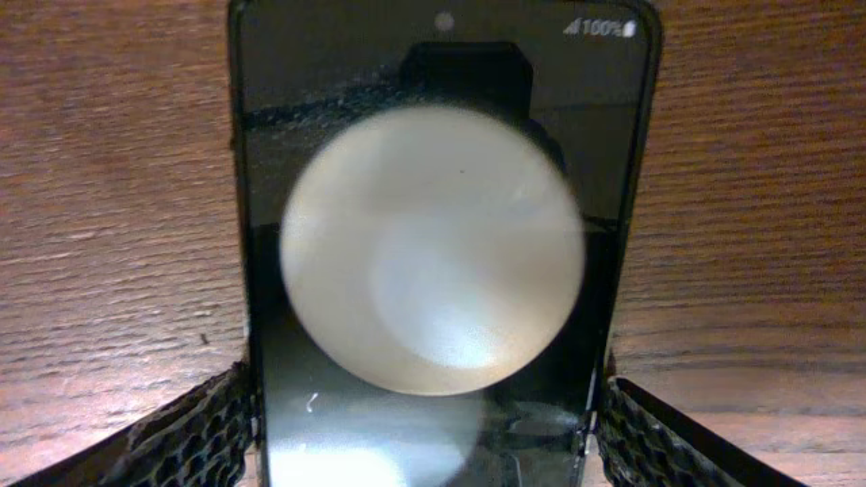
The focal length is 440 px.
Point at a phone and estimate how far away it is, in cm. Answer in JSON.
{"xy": [545, 65], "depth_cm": 8.0}
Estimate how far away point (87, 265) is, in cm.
9.2
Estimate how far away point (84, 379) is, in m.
0.099
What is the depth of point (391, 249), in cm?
8.6
